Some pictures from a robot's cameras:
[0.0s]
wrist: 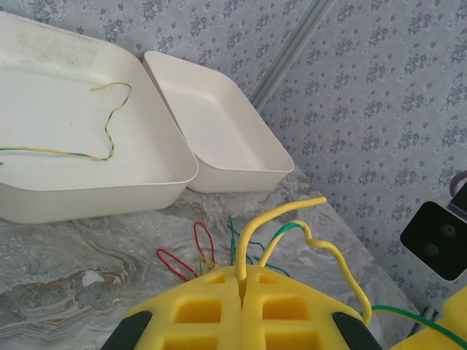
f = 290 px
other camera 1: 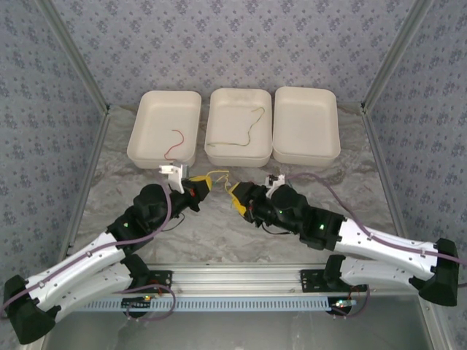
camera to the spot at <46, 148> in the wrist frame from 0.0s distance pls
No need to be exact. ~40 centimeters
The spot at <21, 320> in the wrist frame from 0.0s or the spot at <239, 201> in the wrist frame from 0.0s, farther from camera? the spot at <239, 201> in the wrist frame from 0.0s
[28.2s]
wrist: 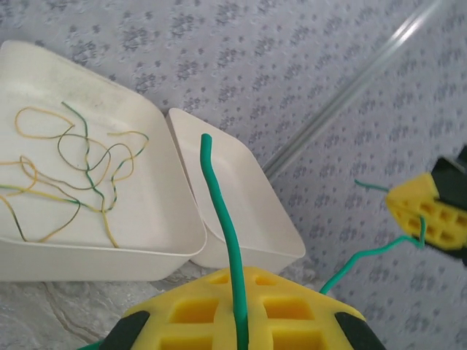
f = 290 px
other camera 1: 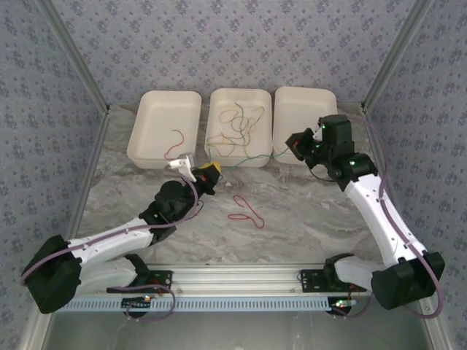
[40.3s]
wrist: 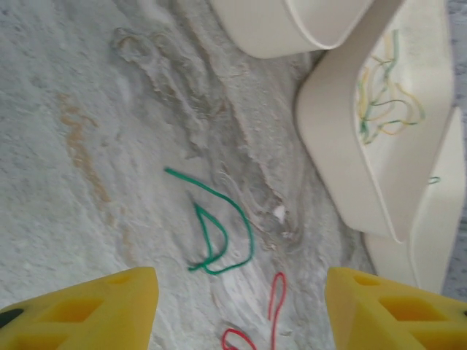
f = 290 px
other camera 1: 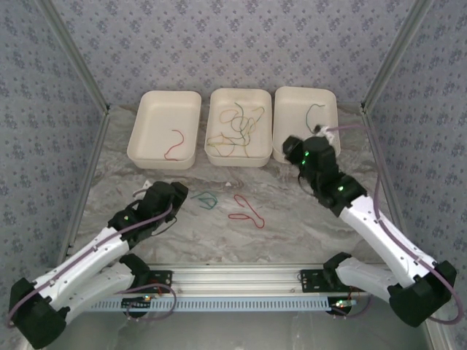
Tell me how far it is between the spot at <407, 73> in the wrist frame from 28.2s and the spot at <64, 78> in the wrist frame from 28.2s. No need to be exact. ~77 centimeters
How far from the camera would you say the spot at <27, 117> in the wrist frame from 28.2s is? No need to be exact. ~42 centimeters
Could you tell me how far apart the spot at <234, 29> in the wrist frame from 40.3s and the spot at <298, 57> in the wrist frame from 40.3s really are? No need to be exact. ~12 centimeters
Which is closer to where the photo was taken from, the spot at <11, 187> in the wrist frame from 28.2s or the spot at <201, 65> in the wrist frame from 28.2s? the spot at <11, 187> in the wrist frame from 28.2s
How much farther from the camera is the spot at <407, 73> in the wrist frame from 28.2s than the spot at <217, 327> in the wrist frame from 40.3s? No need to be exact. 46 centimeters
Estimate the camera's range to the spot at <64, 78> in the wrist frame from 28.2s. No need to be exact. ~48 centimeters
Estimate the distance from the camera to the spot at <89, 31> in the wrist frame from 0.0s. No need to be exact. ~53 centimeters
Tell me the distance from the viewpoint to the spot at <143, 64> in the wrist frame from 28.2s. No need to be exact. ~53 centimeters
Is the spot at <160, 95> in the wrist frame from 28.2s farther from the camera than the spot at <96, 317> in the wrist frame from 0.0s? yes
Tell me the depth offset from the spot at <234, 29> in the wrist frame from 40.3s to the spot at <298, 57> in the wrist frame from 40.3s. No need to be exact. ~9 centimeters
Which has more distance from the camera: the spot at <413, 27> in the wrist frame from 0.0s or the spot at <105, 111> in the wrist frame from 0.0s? the spot at <413, 27> in the wrist frame from 0.0s
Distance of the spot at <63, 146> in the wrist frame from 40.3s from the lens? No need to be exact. ~17 centimeters
